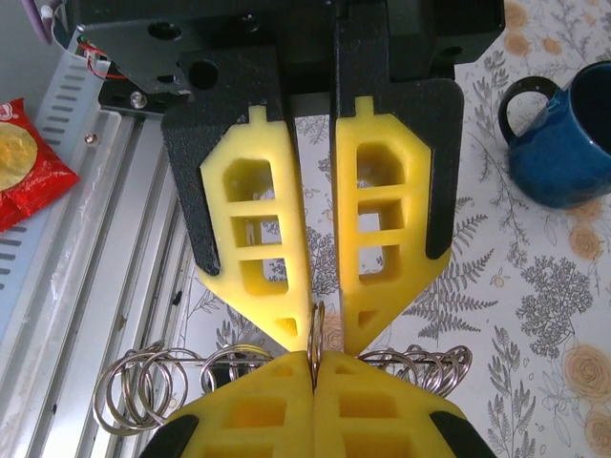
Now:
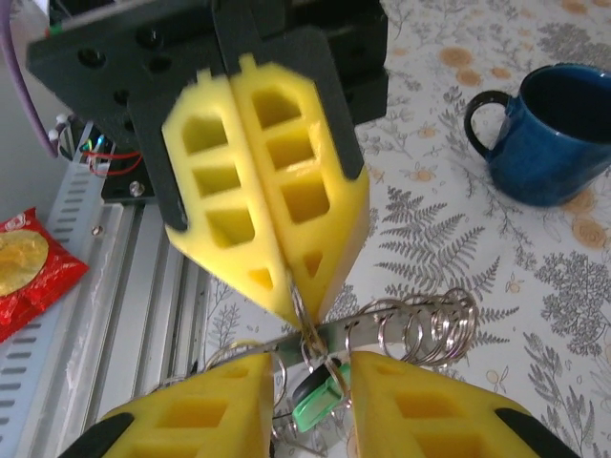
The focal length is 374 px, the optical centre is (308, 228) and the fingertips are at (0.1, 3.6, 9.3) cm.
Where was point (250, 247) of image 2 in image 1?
[281, 299]
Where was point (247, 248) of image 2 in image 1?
[278, 300]
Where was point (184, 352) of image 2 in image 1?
[170, 280]
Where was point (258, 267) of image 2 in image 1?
[285, 317]
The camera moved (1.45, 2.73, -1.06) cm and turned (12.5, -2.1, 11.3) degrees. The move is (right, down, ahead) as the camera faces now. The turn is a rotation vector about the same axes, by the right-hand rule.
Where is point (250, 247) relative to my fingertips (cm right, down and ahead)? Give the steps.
Same point in image 1: (281, 299)
Lens distortion: small
Corrected for the turn = (281, 299) rotated by (-12.5, 2.1, -11.3) degrees = (317, 391)
Shift in y = 391 − 247 = 144 px
Pixels from centre = 391 − 228 = 163 px
Depth = (focal length × move down − pixels from centre × move ahead) ÷ shift = (374 × 2.73 − 163 × (-1.06)) ÷ 144 = (1021.02 − (-172.78)) ÷ 144 = 1193.8 ÷ 144 = 8.3 cm
Right of the camera = (x − centre x) × depth ÷ focal length = (250 − 308) × 8.3 ÷ 374 = -1.3 cm
Down from the camera = (y − centre y) × depth ÷ focal length = (247 − 228) × 8.3 ÷ 374 = 0.4 cm
From the fingertips = (right, down, depth) − fingertips = (-1.3, 0.4, 8.3) − (0.1, 3.6, 9.3) = (-1.4, -3.2, -1.0) cm
Between the fingers? no
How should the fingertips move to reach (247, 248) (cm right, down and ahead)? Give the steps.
Same point in image 1: (278, 300)
Lens distortion: small
Corrected for the turn = (278, 300) rotated by (-12.5, 2.1, -11.3) degrees = (314, 393)
Shift in y = 393 − 248 = 145 px
Pixels from centre = 393 − 228 = 165 px
Depth = (focal length × move down − pixels from centre × move ahead) ÷ shift = (374 × 2.73 − 165 × (-1.06)) ÷ 145 = (1021.02 − (-174.9)) ÷ 145 = 1195.92 ÷ 145 = 8.2 cm
Right of the camera = (x − centre x) × depth ÷ focal length = (247 − 308) × 8.2 ÷ 374 = -1.3 cm
Down from the camera = (y − centre y) × depth ÷ focal length = (248 − 228) × 8.2 ÷ 374 = 0.4 cm
From the fingertips = (right, down, depth) − fingertips = (-1.3, 0.4, 8.2) − (0.1, 3.6, 9.3) = (-1.4, -3.2, -1.1) cm
Between the fingers? no
